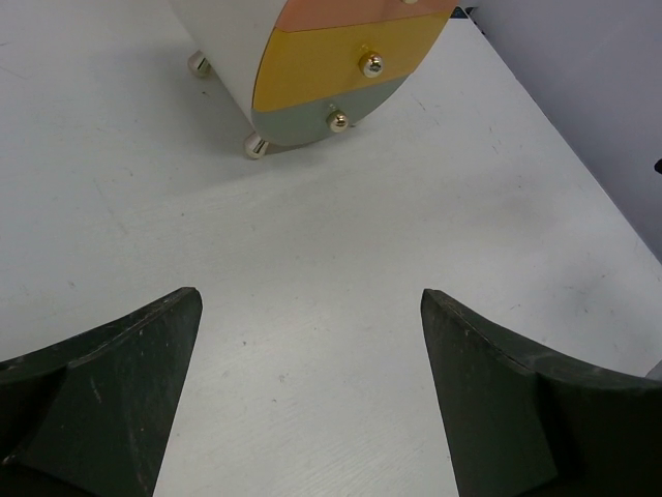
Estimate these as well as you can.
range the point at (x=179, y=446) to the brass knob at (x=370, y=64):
35 cm.
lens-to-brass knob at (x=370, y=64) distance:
36 cm.
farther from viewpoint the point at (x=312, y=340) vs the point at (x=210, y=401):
The point at (x=312, y=340).
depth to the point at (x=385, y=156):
53 cm.
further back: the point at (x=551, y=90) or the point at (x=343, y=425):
The point at (x=551, y=90).
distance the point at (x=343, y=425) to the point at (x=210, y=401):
12 cm.
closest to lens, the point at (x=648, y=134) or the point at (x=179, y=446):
The point at (x=179, y=446).
